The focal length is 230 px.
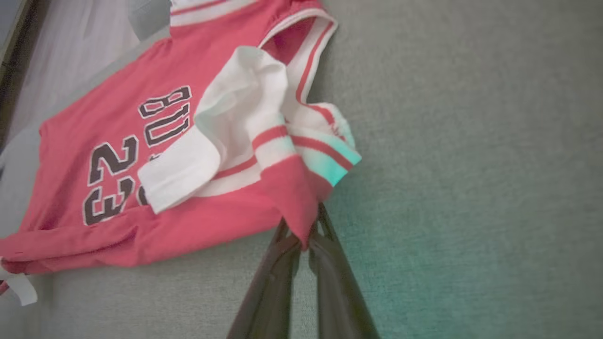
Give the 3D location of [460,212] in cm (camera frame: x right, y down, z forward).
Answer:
(8.6, 1.3, 12.5)

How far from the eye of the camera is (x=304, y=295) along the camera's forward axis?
0.479 ft

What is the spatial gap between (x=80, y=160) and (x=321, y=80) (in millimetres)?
281

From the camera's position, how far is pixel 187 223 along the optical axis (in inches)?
6.09

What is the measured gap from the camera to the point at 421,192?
13.3cm

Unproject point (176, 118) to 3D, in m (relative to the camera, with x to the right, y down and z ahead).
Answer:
(-0.112, -0.062, 0.206)

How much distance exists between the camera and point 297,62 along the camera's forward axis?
16.9 centimetres

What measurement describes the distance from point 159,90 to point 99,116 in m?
0.092

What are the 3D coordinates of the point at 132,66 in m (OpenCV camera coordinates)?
(-0.195, -0.140, 0.260)

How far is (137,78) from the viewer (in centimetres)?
24.8

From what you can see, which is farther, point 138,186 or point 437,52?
point 138,186

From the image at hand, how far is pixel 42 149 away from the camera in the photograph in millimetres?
294

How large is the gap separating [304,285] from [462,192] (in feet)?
0.350

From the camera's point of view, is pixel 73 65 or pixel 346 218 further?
pixel 73 65

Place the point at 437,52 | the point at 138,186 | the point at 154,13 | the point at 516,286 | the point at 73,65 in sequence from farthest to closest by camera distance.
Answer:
the point at 73,65, the point at 154,13, the point at 138,186, the point at 437,52, the point at 516,286

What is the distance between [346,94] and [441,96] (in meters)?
0.058

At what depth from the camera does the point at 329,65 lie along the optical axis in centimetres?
17.1

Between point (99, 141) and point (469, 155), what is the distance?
34.5 cm

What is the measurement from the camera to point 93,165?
247 millimetres

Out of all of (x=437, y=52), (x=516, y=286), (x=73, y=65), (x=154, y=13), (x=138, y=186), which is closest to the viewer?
(x=516, y=286)

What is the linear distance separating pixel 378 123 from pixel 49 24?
2920 mm

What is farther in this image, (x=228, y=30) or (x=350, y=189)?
(x=228, y=30)

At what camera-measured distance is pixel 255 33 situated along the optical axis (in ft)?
0.644
